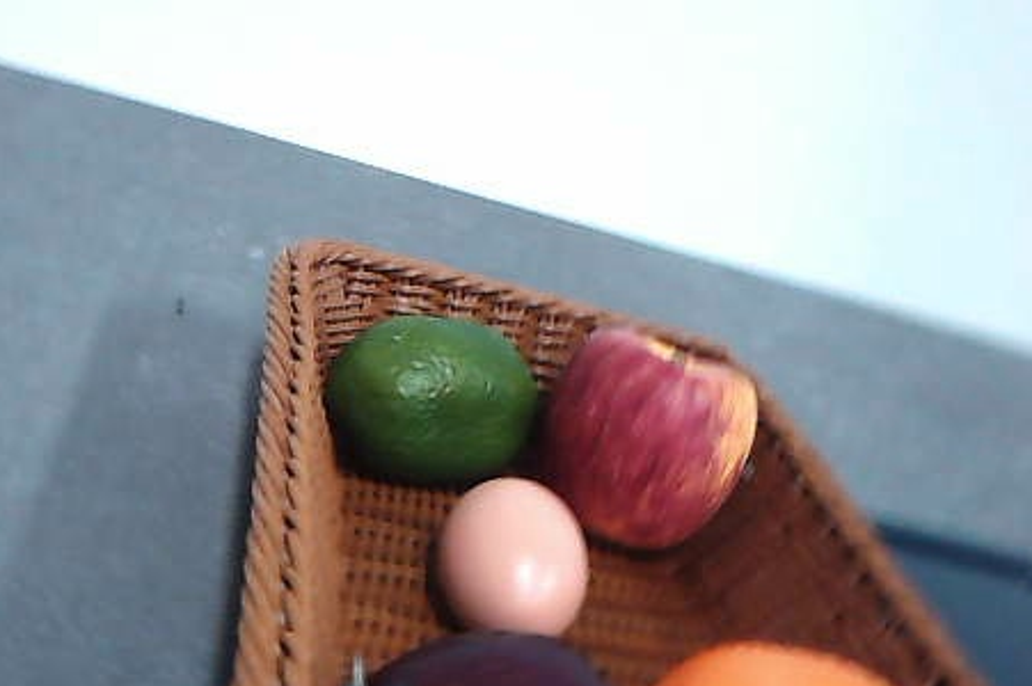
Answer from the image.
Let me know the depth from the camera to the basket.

34.1 centimetres

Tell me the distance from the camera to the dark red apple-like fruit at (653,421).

34.0 centimetres

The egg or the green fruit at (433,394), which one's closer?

The egg

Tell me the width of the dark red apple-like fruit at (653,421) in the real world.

6.8 centimetres

